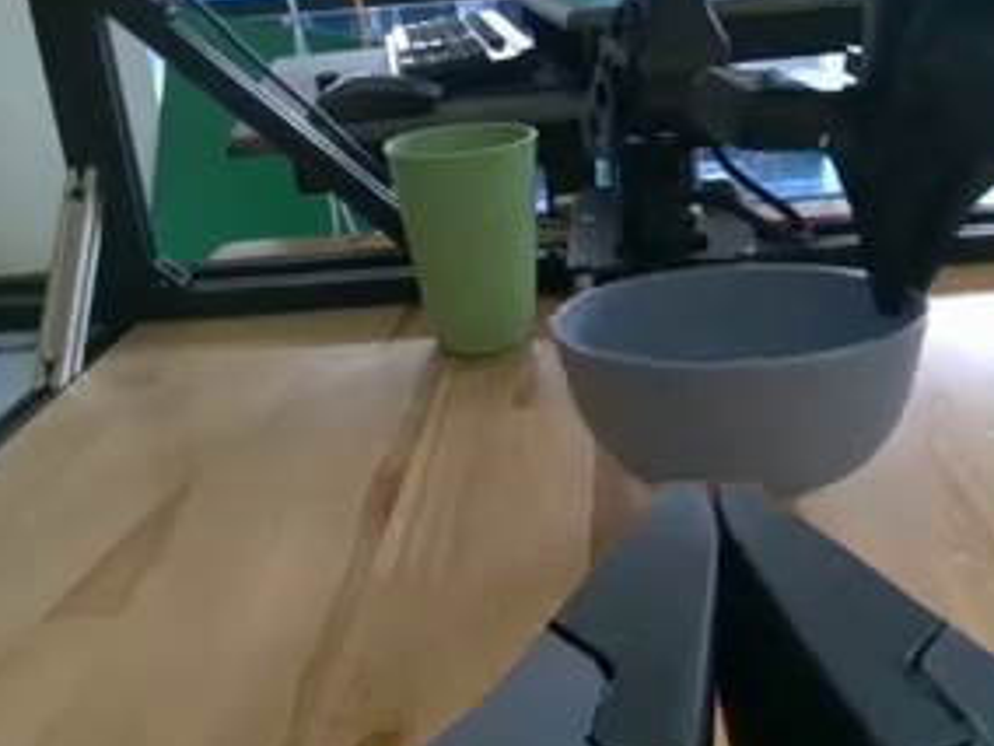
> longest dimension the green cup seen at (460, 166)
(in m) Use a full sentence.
In the real world, the longest dimension of the green cup seen at (460, 166) is about 0.138 meters.
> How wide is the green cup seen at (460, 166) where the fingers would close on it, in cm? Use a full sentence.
Measured across, the green cup seen at (460, 166) comes to 6.9 centimeters.
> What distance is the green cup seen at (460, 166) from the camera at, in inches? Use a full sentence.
The distance from the camera to the green cup seen at (460, 166) is 24.5 inches.
